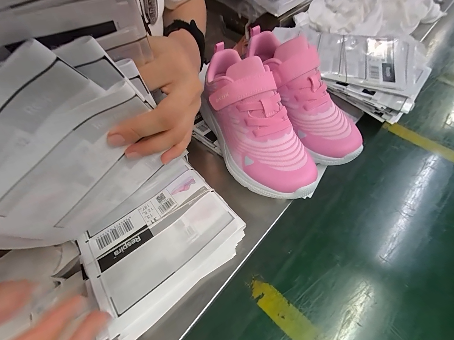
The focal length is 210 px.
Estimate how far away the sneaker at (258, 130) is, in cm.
22.7
